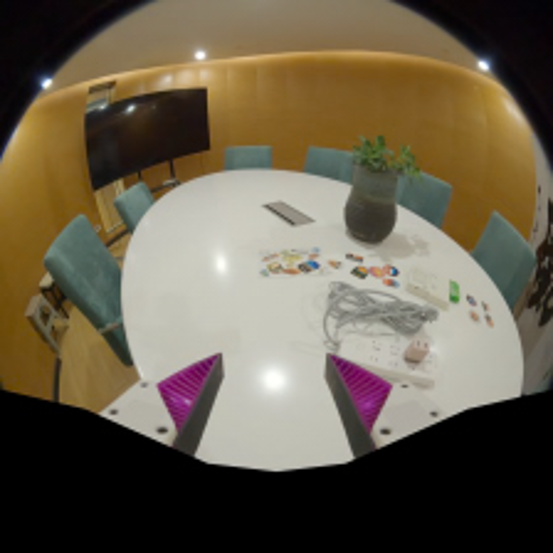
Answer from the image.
The actual distance between the plant located at (376,188) and the spot at (109,245) is close to 324.9 cm.
From the camera's viewpoint, the closer of the dark screen located at (144,129) and the plant located at (376,188) is the plant.
The spot at (109,245) appears at a camera distance of 237.8 cm.
The depth of the spot at (238,299) is 53.6 cm.
The camera is separated from the spot at (183,329) by 46.0 cm.
The depth of the spot at (117,166) is 159.0 cm.
The range from the camera to the spot at (332,193) is 121.4 cm.
From where the picture was taken, the spot at (156,329) is about 45.4 cm away.
